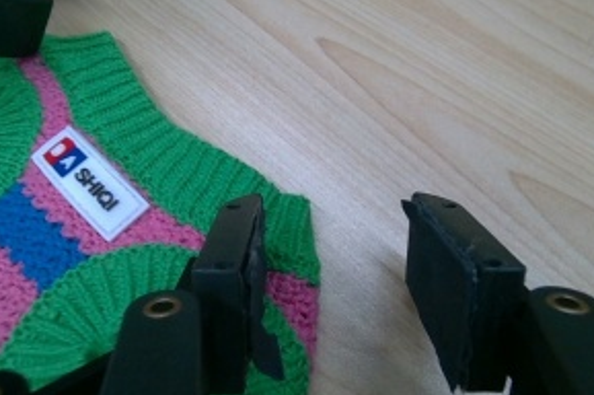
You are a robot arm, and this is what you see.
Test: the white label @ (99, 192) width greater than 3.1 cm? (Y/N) N
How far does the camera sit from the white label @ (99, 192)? Around 11.9 cm
